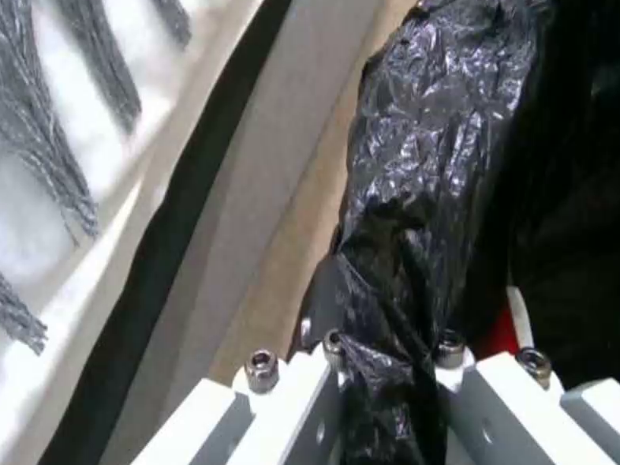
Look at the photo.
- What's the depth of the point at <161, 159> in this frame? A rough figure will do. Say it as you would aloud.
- Thirty-three centimetres.
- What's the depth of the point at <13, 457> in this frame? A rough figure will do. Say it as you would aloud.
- Twenty-two centimetres.
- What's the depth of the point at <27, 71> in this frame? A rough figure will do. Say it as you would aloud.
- Twenty-three centimetres.
